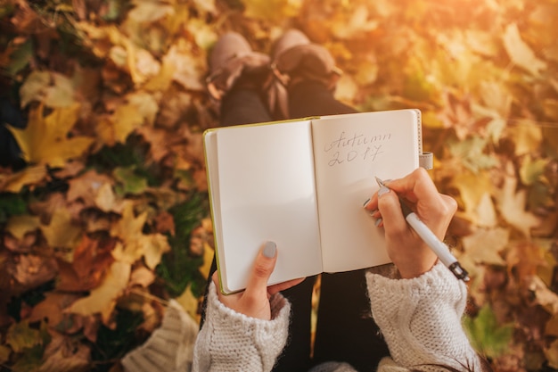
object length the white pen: 5.0 in.
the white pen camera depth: 18.2 in.
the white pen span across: 0.4 in.
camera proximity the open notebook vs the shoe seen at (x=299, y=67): The open notebook.
